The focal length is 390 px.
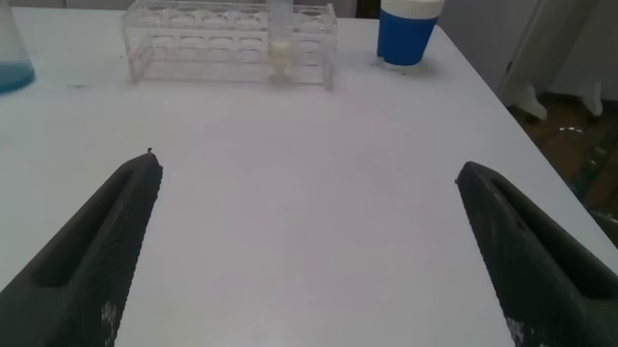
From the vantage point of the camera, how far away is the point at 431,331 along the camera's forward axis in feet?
0.791

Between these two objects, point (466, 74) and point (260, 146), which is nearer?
point (260, 146)

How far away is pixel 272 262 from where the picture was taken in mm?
270

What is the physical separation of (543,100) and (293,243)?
1.953 m

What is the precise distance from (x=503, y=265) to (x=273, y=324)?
0.548ft

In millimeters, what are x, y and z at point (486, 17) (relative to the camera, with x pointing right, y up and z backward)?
(639, 563, -1490)

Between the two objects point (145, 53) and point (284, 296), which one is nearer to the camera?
point (284, 296)

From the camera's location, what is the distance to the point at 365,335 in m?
0.235

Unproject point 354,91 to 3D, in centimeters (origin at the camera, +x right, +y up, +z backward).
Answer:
(5.3, 9.6, -47.1)

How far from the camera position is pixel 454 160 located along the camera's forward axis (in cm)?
38.2

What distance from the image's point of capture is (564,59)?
1.805 meters

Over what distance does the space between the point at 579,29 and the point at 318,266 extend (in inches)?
75.93

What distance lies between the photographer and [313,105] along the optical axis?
0.440 m

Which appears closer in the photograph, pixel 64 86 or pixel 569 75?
pixel 64 86

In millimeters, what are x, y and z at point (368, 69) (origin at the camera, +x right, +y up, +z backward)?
(75, 134, -519)

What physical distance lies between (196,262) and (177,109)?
0.691 ft

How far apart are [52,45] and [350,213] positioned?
48.4 cm

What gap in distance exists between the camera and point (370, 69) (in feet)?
1.703

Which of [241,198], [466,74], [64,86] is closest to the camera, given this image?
[241,198]

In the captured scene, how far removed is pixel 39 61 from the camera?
0.481 meters

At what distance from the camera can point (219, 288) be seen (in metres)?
0.251

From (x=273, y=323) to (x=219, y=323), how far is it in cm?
3.3

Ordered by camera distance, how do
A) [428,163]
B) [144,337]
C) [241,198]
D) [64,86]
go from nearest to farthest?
[144,337] < [241,198] < [428,163] < [64,86]
